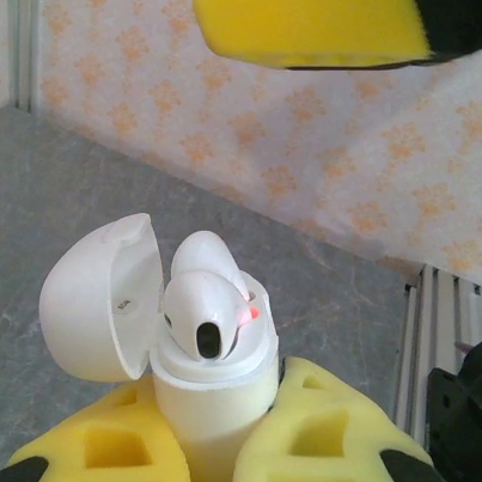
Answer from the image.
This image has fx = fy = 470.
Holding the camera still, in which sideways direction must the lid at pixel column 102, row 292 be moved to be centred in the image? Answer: right
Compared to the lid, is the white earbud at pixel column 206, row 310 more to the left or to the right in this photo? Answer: right
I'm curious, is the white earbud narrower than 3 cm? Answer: yes
